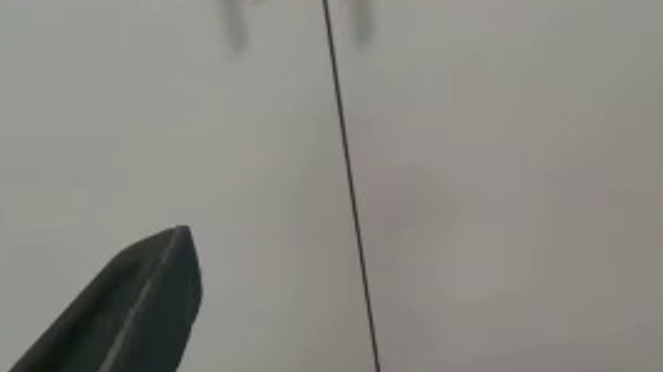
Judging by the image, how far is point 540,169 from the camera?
604 millimetres

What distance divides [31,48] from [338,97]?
0.647 ft

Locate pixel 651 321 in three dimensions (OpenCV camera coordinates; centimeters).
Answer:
(28.3, 11.8, 68.3)

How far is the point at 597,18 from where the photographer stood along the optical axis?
1.774 ft

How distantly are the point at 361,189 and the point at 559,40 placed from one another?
0.587 ft

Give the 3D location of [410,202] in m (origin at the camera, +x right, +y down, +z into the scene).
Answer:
(0.061, 0.013, 0.622)

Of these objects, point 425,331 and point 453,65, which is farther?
point 425,331

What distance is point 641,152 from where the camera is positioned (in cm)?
59.3

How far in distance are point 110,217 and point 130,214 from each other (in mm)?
15

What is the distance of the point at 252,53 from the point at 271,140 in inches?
2.56

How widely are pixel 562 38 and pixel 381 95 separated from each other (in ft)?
0.423

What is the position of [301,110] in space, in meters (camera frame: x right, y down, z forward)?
(-0.019, -0.051, 0.582)

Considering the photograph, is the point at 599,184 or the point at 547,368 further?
the point at 547,368

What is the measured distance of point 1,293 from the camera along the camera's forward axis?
2.200 ft

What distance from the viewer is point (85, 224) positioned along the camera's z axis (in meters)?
0.635

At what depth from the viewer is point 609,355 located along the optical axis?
70.8 cm

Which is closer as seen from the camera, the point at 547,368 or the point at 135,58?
the point at 135,58

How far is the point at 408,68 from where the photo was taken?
563mm

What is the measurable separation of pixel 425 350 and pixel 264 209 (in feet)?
0.659

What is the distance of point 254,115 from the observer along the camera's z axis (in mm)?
585

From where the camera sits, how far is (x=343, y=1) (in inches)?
21.28
